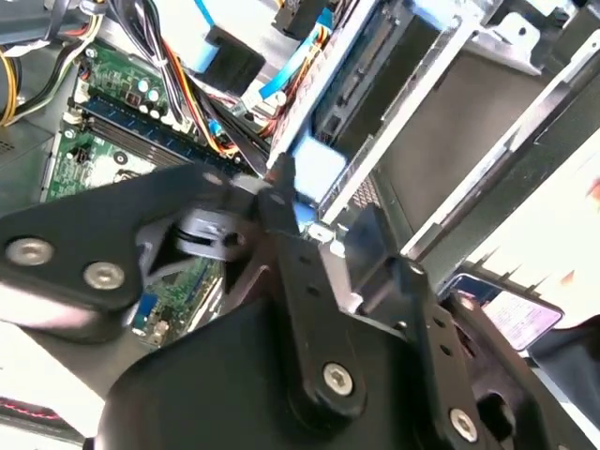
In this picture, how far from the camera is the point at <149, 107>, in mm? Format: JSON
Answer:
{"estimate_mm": 293}
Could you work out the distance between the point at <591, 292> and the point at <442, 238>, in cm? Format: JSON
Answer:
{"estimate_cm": 35.8}
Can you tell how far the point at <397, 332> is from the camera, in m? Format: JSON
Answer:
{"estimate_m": 0.093}
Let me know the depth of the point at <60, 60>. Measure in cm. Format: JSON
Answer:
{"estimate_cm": 27.7}
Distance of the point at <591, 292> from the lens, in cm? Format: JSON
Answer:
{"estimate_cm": 41.2}
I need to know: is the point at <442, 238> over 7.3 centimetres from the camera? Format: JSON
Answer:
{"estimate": true}
